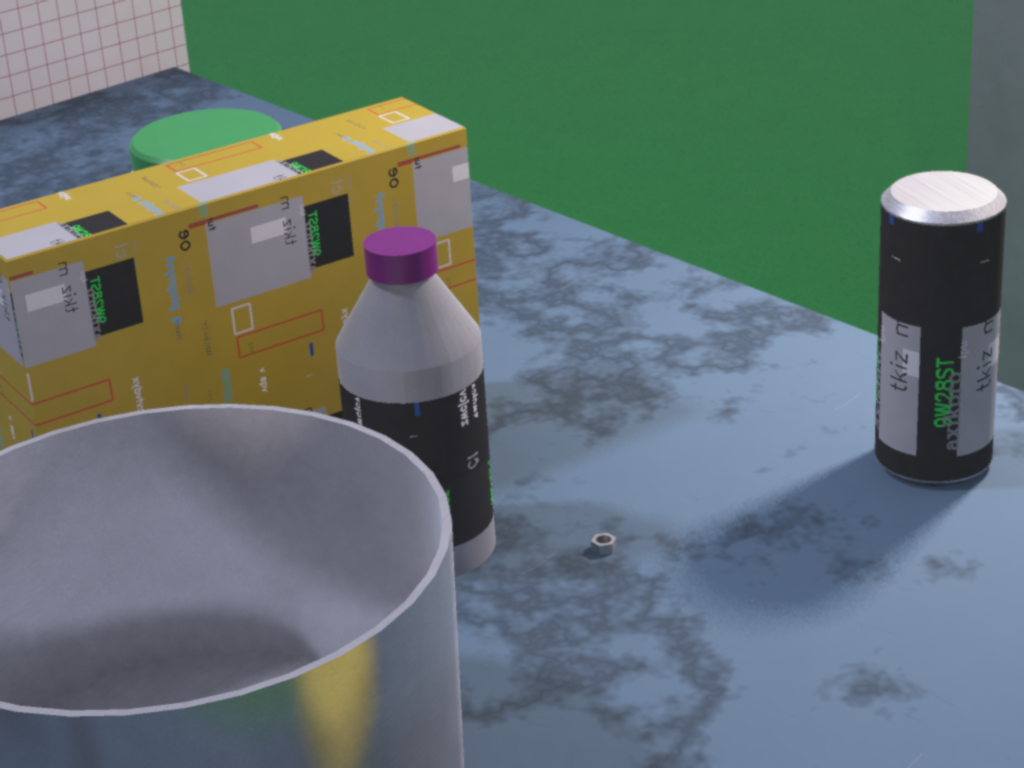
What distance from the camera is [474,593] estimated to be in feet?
2.944

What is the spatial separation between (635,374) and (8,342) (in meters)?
0.330

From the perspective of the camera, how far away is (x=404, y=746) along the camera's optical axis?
700 mm

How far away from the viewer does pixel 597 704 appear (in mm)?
822

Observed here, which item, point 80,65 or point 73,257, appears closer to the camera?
point 73,257

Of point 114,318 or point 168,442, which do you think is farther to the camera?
point 114,318

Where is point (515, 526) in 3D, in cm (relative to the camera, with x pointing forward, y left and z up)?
(94.4, -0.2, -6.3)

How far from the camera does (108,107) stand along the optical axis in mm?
1471

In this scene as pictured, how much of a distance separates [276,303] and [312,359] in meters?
0.035

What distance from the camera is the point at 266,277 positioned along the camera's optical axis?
92.3 centimetres

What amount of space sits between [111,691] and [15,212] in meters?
0.207

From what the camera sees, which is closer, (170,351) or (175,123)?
(170,351)

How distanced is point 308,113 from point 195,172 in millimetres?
2539

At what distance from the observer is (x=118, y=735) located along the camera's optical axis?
642 mm

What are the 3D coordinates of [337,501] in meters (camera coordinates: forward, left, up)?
(0.813, 0.067, -0.045)

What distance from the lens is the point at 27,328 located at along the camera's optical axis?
0.865m

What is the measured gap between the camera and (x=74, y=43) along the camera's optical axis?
1480mm
